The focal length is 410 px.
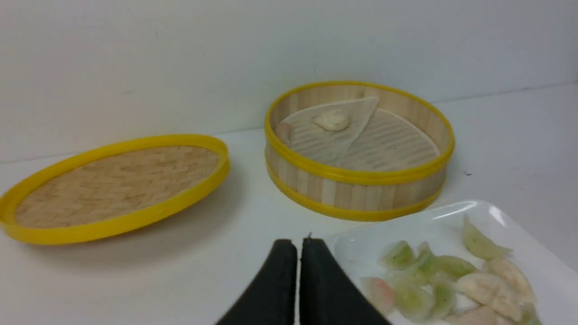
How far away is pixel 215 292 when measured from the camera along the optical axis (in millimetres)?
402

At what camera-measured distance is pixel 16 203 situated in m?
0.45

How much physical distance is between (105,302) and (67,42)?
0.30 meters

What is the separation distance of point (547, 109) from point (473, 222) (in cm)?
43.4

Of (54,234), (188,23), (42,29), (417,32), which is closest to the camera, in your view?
(54,234)

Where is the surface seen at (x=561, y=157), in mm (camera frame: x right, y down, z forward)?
(421, -16, 637)

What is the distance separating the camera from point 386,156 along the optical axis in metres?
0.55

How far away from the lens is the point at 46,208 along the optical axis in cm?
44.8

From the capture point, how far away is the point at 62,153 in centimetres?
58.1

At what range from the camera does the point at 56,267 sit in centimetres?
41.9

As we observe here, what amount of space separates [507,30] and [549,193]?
0.33 m

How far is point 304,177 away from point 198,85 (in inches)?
8.77

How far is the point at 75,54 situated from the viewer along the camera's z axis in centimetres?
49.7

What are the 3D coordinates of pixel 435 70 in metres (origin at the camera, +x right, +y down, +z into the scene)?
(0.257, -0.173, 0.730)

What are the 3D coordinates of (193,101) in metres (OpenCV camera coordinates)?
(-0.142, -0.097, 0.598)

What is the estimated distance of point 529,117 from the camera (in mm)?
746

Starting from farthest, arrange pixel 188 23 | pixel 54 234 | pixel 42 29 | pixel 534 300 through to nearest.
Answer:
pixel 188 23 > pixel 42 29 > pixel 534 300 > pixel 54 234

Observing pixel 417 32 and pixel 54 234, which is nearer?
pixel 54 234

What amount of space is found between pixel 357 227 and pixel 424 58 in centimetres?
37.1

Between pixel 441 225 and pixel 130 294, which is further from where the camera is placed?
pixel 441 225

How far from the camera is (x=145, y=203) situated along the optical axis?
0.46 m

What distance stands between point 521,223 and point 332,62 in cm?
35.0
